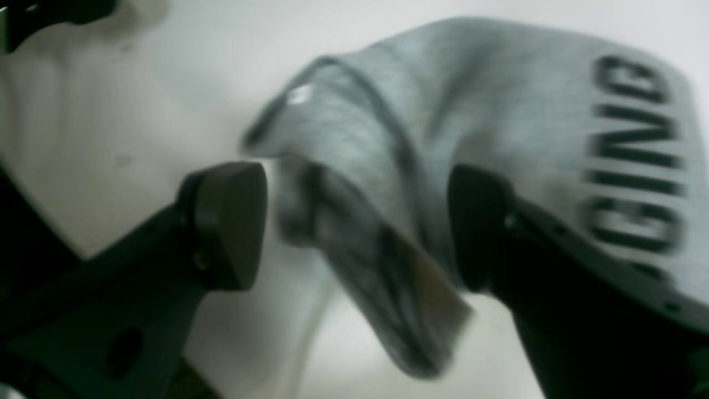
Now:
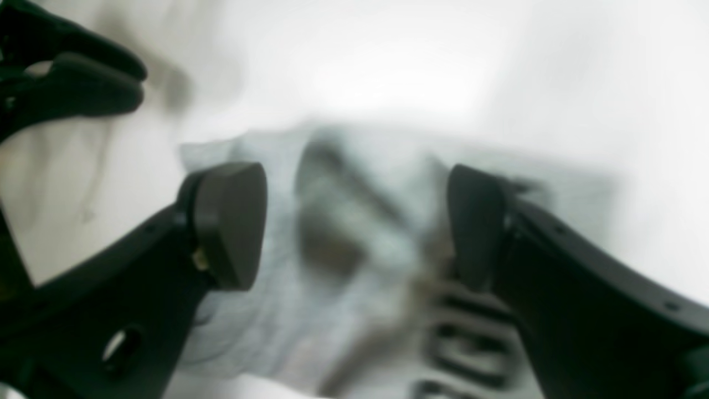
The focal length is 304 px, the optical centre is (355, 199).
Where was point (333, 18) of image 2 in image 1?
out of view
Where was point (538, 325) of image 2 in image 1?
on the gripper
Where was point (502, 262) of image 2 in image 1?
on the gripper
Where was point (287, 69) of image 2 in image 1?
out of view
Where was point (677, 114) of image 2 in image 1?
out of view
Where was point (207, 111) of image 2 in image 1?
[251, 37]
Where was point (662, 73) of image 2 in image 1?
out of view
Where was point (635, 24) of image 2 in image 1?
out of view
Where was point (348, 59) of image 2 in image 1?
out of view
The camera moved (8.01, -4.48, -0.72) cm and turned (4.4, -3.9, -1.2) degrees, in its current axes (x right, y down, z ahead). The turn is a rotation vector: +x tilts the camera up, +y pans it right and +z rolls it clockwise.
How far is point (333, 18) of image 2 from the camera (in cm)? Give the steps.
Same point in image 1: out of view, so can't triangulate
Depth by eye: about 30.6 cm
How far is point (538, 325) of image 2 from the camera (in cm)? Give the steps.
Same point in image 1: it moves with the camera, so can't triangulate
Depth by eye: about 6.7 cm
